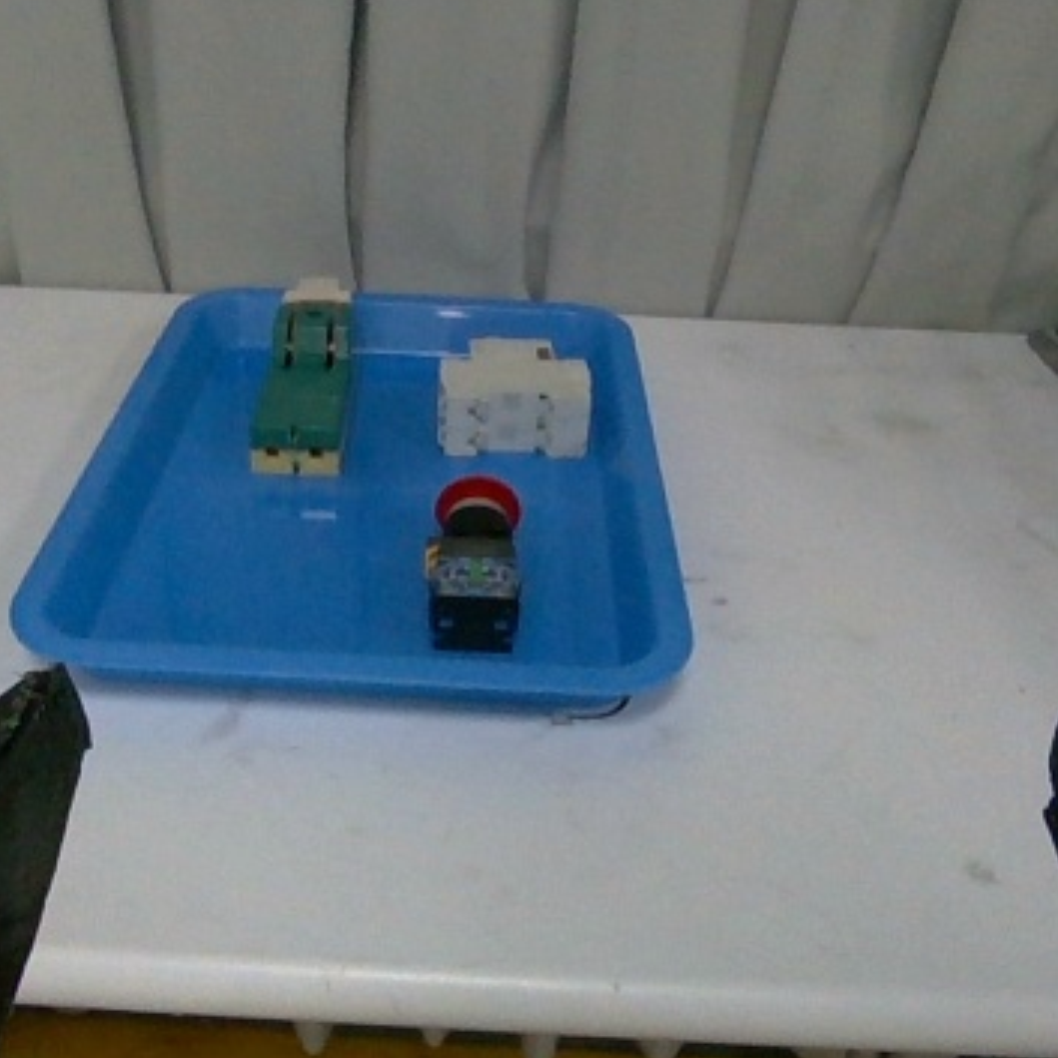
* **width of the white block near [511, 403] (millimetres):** 74
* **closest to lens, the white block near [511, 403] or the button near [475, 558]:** button
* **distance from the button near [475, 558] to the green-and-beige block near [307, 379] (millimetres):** 167
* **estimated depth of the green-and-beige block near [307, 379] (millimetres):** 609
